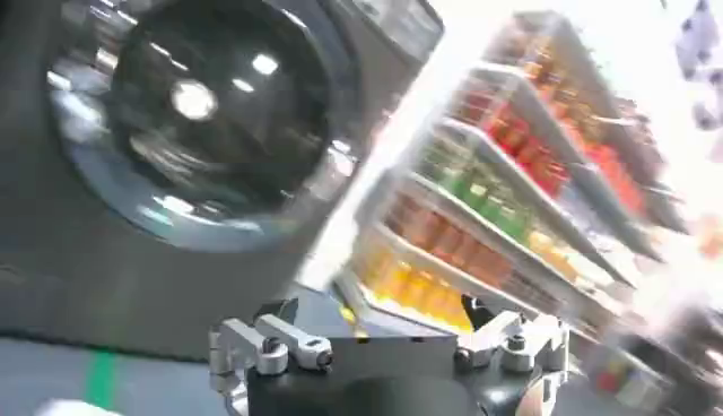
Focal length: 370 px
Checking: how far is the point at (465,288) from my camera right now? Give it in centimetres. 242.6 centimetres.
